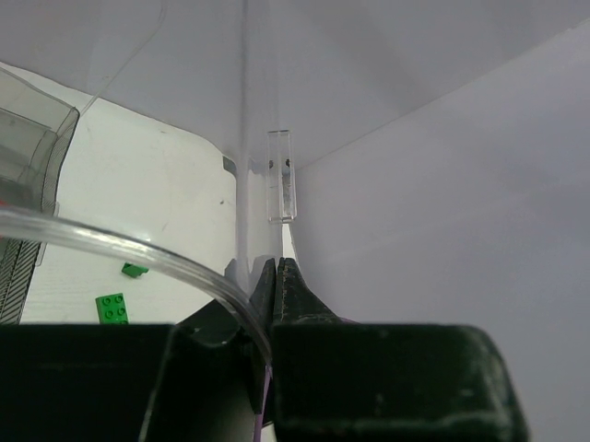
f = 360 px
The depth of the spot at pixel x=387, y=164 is 0.782 metres.
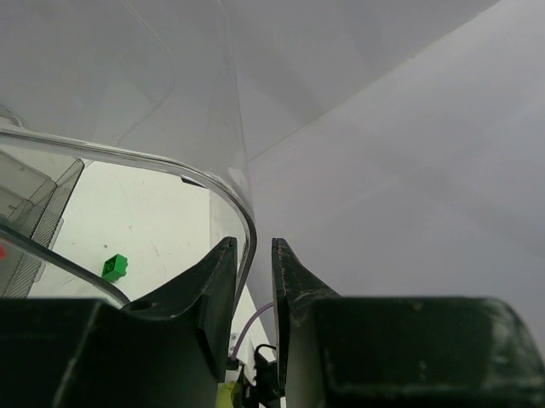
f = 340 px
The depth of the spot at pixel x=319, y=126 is 0.884 metres.
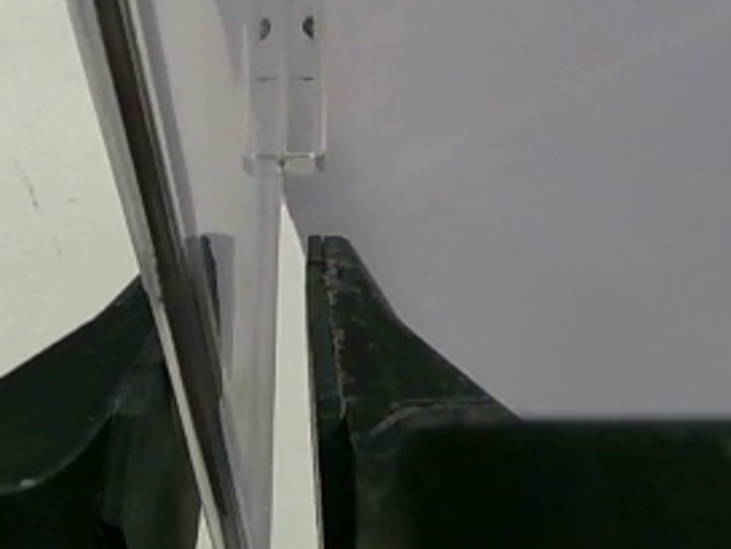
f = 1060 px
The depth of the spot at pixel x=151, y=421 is 0.098 metres.
